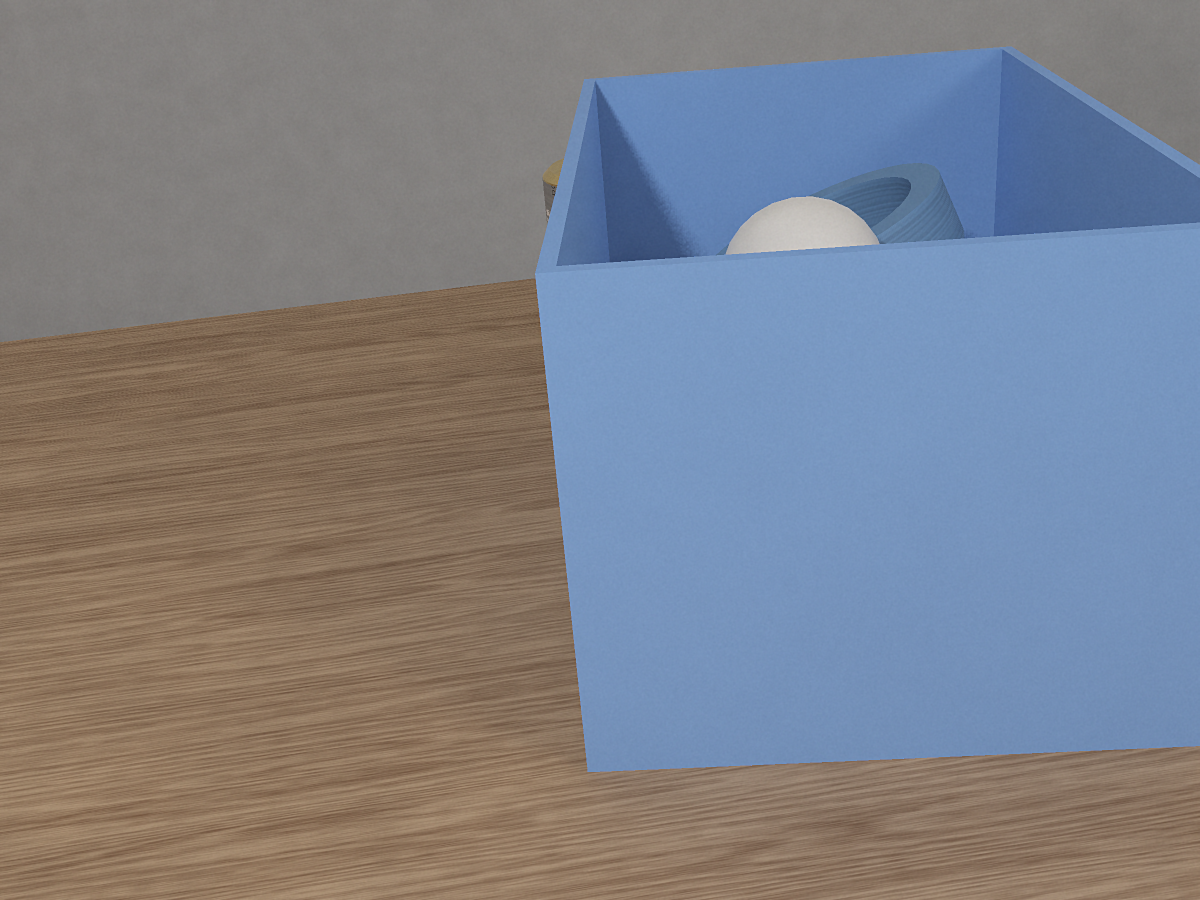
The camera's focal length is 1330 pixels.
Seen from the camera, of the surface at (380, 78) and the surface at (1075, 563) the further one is the surface at (380, 78).
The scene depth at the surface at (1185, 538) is 391 millimeters.
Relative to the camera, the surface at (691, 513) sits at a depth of 393 millimeters.
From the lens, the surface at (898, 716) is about 421 millimeters away.
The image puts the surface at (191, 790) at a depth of 443 millimeters.
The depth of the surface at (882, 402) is 376 millimeters.
